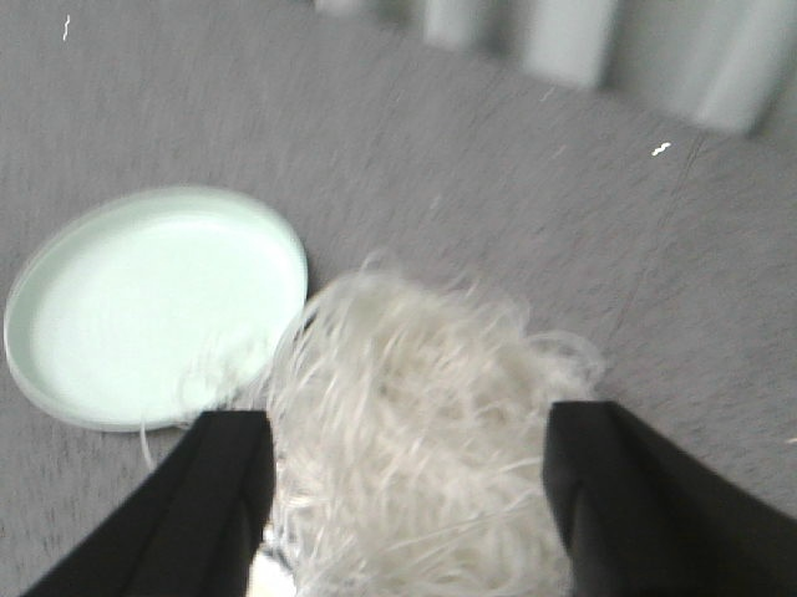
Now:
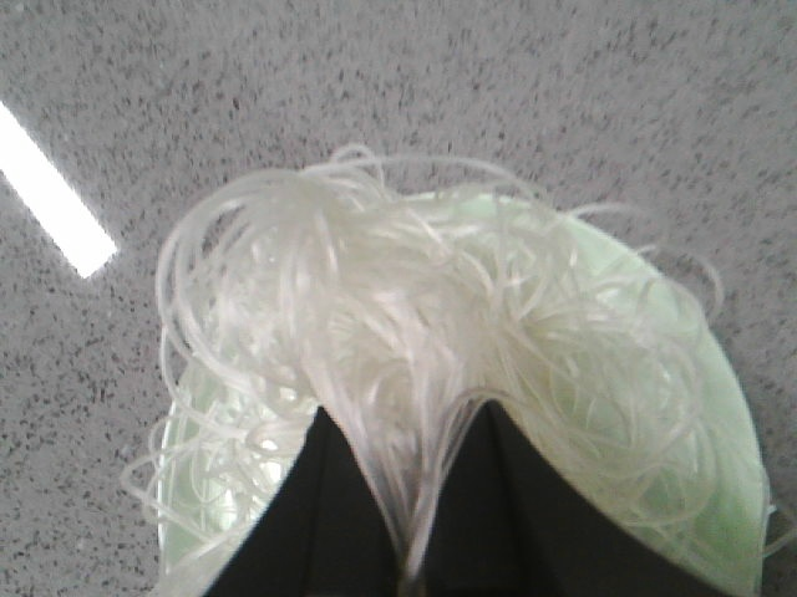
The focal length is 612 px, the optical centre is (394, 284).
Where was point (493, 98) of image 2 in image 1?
[181, 158]
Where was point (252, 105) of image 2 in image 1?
[38, 177]
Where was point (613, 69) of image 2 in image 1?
[242, 139]
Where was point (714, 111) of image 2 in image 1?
[290, 151]
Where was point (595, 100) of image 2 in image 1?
[234, 153]
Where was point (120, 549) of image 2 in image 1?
out of view
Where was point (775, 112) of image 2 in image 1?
[317, 148]
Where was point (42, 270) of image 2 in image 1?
out of view
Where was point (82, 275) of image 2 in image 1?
out of view
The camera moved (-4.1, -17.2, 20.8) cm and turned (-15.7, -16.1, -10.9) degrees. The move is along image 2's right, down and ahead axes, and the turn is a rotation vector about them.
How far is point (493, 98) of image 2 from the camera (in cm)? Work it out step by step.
Same point in image 1: (181, 158)
Lens distortion: small
Without the rotation = (181, 158) rotated by (15.7, 16.1, 10.9) degrees = (394, -45)
Parallax in y = -45 - 98 = -143 px
Pixels from centre = -45 - 284 = -329 px
Depth = (focal length × move down - pixels from centre × move ahead) / parallax = (612 × (-17.2) - (-329) × 20.8) / (-143) = (-10526.4 - (-6843.2)) / (-143) = -3683.2 / (-143) = 25.8 cm
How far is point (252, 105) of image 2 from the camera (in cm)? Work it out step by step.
Same point in image 1: (38, 177)
Lens distortion: small
Without the rotation = (38, 177) rotated by (15.7, 16.1, 10.9) degrees = (258, -37)
Parallax in y = -37 - 105 = -142 px
Pixels from centre = -37 - 284 = -321 px
Depth = (focal length × move down - pixels from centre × move ahead) / parallax = (612 × (-17.2) - (-321) × 20.8) / (-142) = (-10526.4 - (-6676.8)) / (-142) = -3849.6 / (-142) = 27.1 cm
